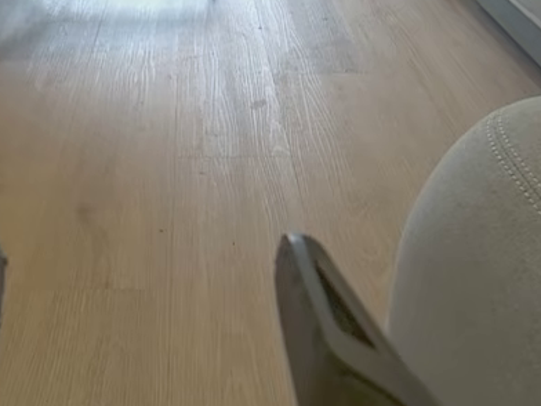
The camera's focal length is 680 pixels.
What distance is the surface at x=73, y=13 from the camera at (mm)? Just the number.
1484
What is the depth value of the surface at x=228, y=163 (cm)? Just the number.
102.0
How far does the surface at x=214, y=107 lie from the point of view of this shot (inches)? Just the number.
45.3
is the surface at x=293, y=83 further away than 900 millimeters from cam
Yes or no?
Yes.
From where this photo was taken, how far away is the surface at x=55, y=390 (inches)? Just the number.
26.6
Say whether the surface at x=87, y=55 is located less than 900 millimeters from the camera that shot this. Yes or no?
No.
